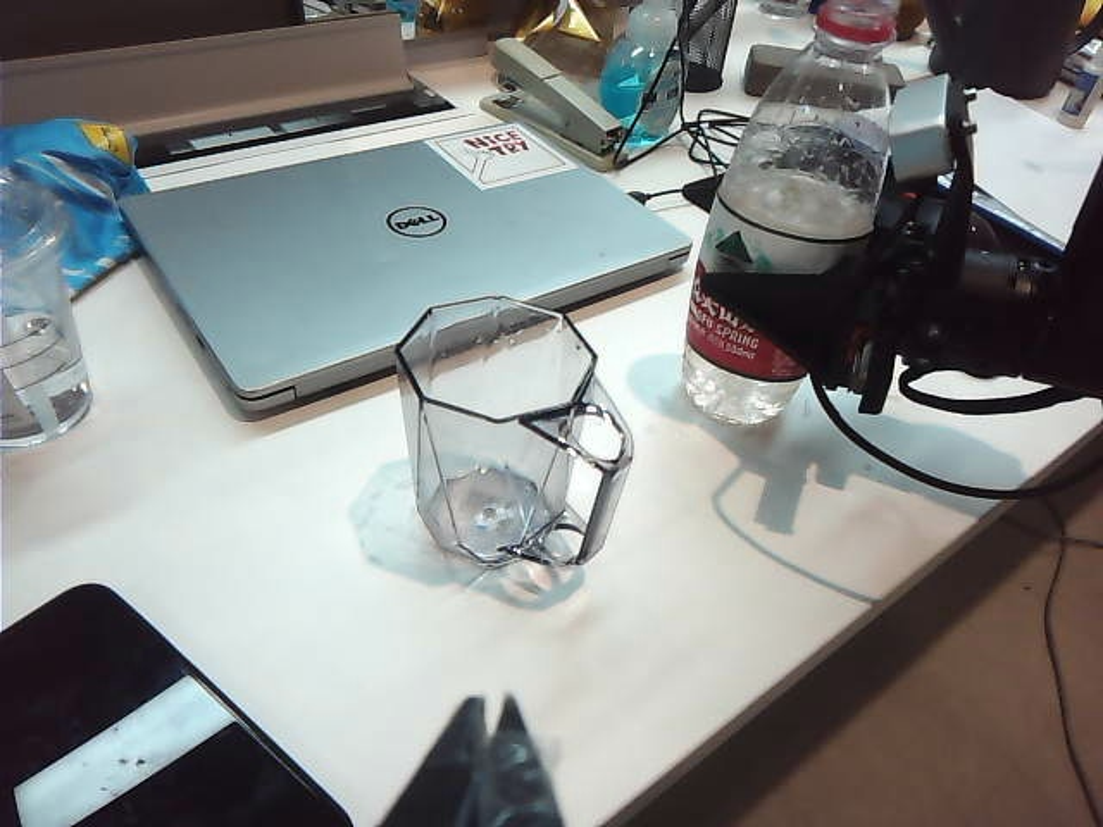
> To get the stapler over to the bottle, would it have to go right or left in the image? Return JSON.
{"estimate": "right"}
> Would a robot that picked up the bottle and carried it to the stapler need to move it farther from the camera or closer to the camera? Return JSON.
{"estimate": "farther"}
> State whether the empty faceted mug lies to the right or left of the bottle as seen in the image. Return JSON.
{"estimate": "left"}
